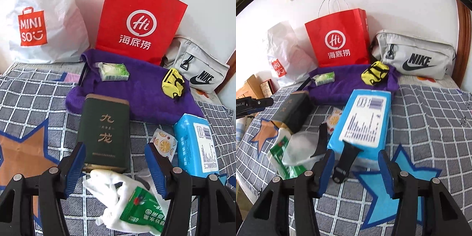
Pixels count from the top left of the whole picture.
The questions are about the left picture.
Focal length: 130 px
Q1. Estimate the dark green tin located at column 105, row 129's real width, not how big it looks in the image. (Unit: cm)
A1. 7.7cm

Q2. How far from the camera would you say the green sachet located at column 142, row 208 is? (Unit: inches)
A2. 5.7in

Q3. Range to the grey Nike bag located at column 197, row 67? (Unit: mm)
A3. 388mm

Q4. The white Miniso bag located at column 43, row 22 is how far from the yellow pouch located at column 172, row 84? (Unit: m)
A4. 0.380m

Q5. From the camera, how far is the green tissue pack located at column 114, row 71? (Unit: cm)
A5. 32.4cm

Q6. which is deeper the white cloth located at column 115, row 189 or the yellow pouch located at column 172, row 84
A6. The yellow pouch

